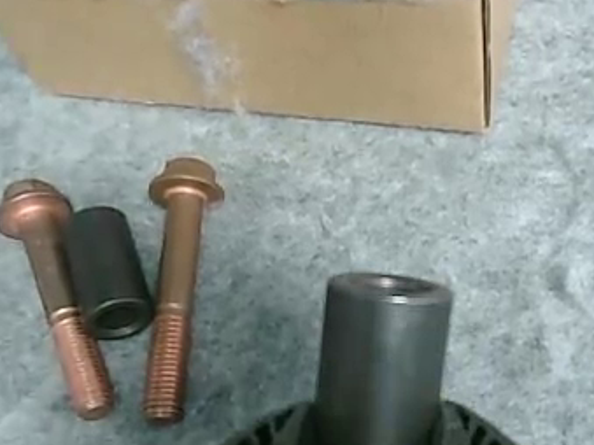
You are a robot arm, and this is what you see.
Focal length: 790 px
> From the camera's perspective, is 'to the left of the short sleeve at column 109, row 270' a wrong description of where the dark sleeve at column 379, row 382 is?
yes
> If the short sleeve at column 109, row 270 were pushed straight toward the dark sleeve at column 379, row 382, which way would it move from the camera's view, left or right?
right
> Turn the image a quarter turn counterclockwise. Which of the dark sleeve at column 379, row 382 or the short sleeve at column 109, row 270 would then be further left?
the short sleeve
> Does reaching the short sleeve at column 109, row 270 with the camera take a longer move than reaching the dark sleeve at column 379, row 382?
yes
